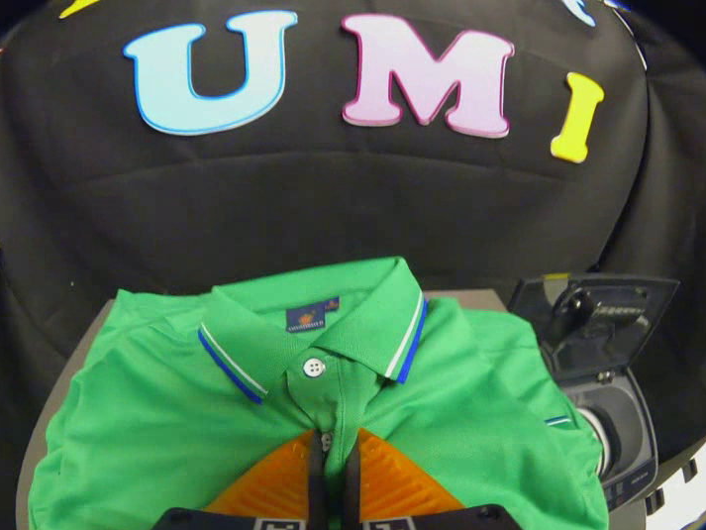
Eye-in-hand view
Please tell me the depth of the green polo shirt at column 161, row 422 as seen from the camera. Give it in cm. Digits only.
13.8
Answer this for the image: point column 472, row 86 closer to the camera than point column 468, row 453? (yes/no)
No
Could you work out the distance between the green polo shirt at column 161, row 422 and point column 471, row 168? Give it in cm. Digits only.
73.5
Tell me if point column 518, row 144 is beyond 40 centimeters from the camera. (yes/no)
Yes
Tell me whether point column 353, row 124 is closer to the camera than point column 525, row 303. (yes/no)
No
Find the depth of point column 254, row 246. Give it in cm. Digits only.
70.1
